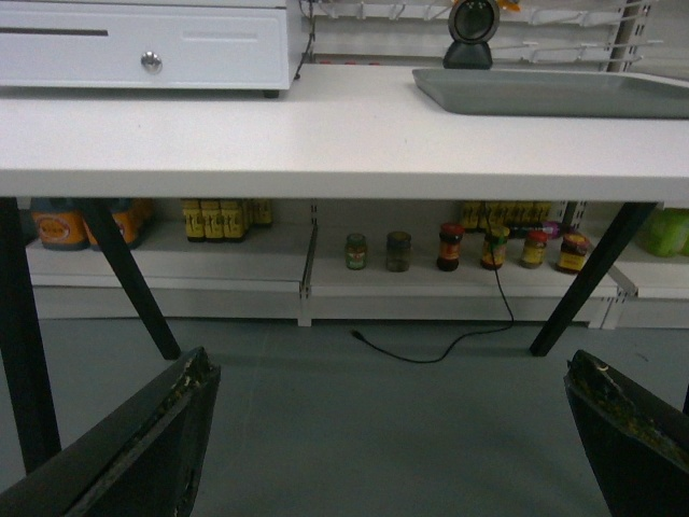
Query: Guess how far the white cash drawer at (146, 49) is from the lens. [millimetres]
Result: The depth is 459 millimetres.
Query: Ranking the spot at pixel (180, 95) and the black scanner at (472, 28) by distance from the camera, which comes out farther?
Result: The black scanner at (472, 28) is farther.
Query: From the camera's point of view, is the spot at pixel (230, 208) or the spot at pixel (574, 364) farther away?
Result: The farther one is the spot at pixel (230, 208).
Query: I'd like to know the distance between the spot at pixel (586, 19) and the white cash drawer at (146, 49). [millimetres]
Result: 1253 millimetres or so.
